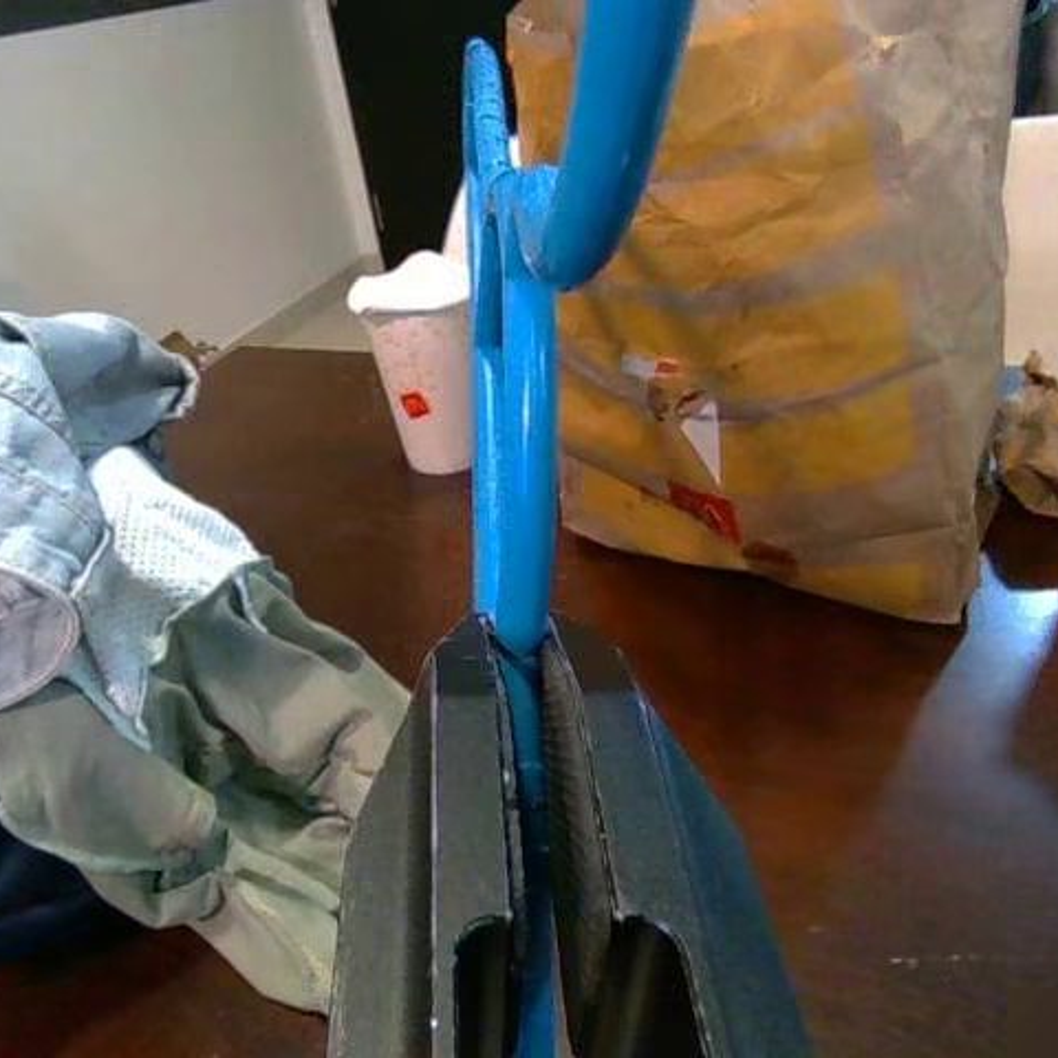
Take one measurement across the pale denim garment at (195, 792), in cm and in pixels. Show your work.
Real span ≈ 12.2 cm
Edges: (116, 904), (316, 624)
Apparent span = √((316 - 116)² + (904 - 624)²) = 344 px
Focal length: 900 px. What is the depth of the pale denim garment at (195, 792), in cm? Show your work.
Distance from the camera = focal length · real span / apparent span = 900 · 12.2 / 344 = 31.9 cm
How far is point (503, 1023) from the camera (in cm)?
6.7
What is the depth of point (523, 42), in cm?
31.3
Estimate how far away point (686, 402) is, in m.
0.35
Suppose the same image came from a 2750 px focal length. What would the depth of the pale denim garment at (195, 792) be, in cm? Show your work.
Distance from the camera = focal length · real span / apparent span = 2750 · 12.2 / 344 = 97.5 cm
